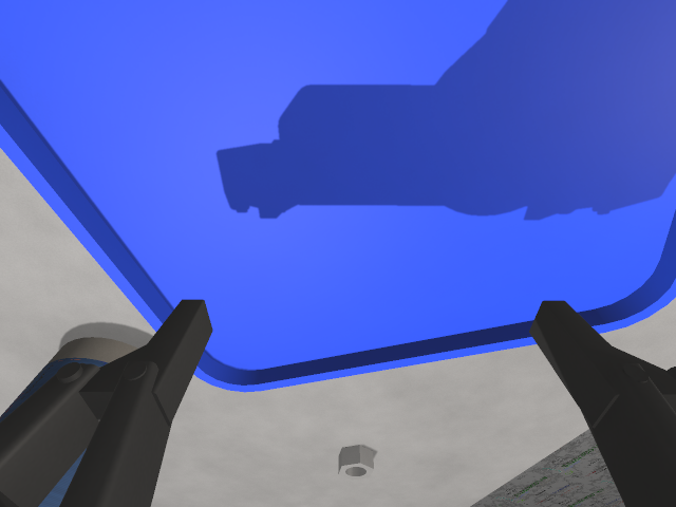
Measured sideways from the fingers, the position of the tray located at (354, 167) is 4 millimetres to the left.
The forward offset of the tray located at (354, 167) from the gripper's fingertips along the approach axis is 55 millimetres.
The gap from the gripper tips to the nut located at (355, 458) is around 206 millimetres.
The separation between the fingertips and the point at (29, 317) measures 205 millimetres.
To line the gripper up with the point at (335, 461), it needs to move 13 millimetres to the left.
